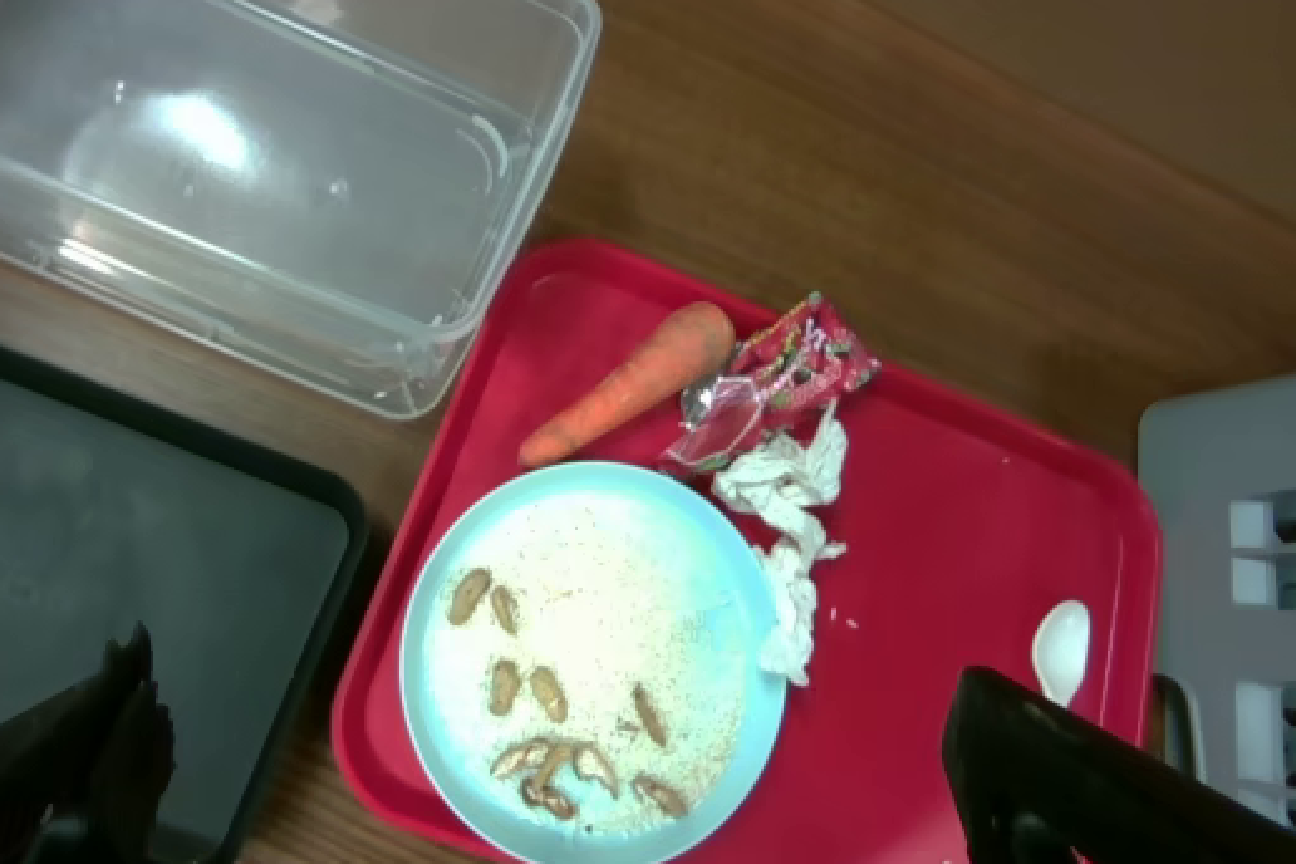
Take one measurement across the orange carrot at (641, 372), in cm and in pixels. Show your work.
Actual span ~ 12.1 cm
Edge pixels: (526, 439), (730, 321)
Span in the image = sqrt((730 - 526)**2 + (439 - 321)**2) = 236 px
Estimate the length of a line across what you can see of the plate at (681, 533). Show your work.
Actual span ~ 17.3 cm
Edge pixels: (402, 695), (759, 642)
Span in the image = sqrt((759 - 402)**2 + (695 - 642)**2) = 361 px
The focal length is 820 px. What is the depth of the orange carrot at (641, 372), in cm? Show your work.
Depth = focal length * actual span / span in the image = 820 * 12.1 / 236 = 42.0 cm
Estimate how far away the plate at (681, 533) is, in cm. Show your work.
Depth = focal length * actual span / span in the image = 820 * 17.3 / 361 = 39.3 cm
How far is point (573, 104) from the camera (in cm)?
35.3
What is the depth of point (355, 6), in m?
0.425
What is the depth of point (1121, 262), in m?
0.534
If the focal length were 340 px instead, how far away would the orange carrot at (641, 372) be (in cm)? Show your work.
Depth = focal length * actual span / span in the image = 340 * 12.1 / 236 = 17.4 cm
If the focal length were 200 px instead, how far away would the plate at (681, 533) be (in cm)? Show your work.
Depth = focal length * actual span / span in the image = 200 * 17.3 / 361 = 9.6 cm
